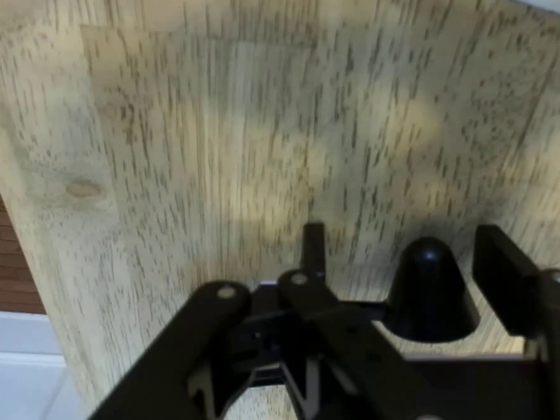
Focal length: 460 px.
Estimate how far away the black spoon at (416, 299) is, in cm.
15.5
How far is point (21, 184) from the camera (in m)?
0.155
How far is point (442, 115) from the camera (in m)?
0.141
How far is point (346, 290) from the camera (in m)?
0.187
